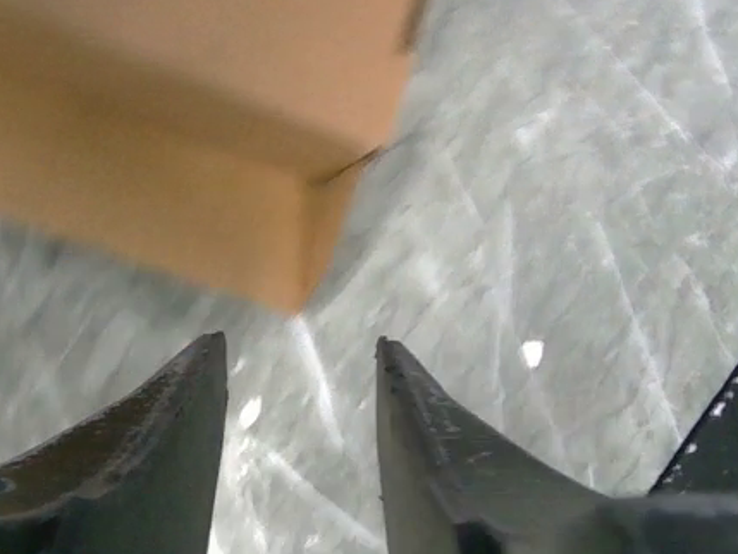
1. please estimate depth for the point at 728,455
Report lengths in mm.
304 mm
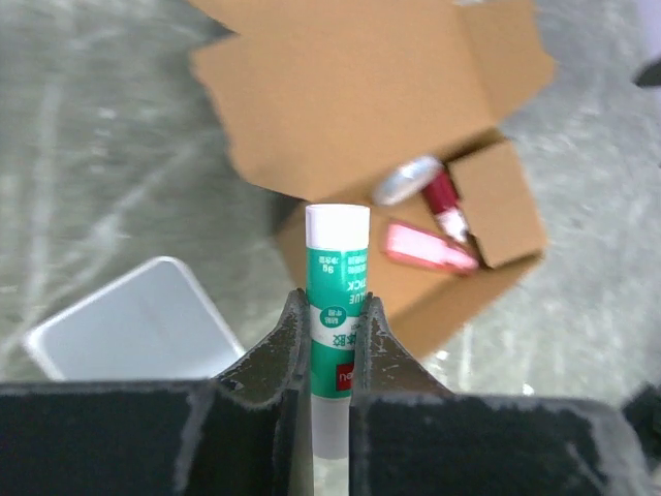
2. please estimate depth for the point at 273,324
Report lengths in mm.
264 mm
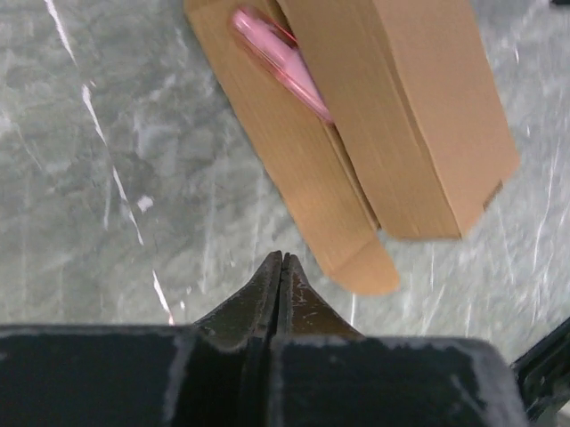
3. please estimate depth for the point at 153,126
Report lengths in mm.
204 mm
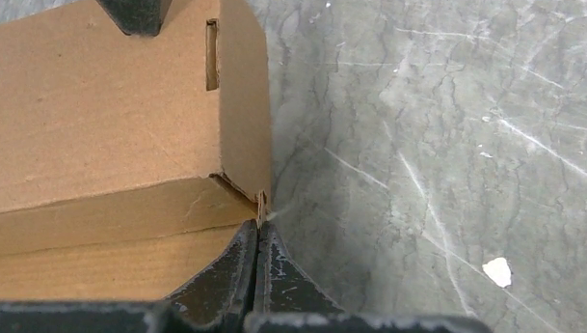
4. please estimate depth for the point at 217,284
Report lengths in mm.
88 mm
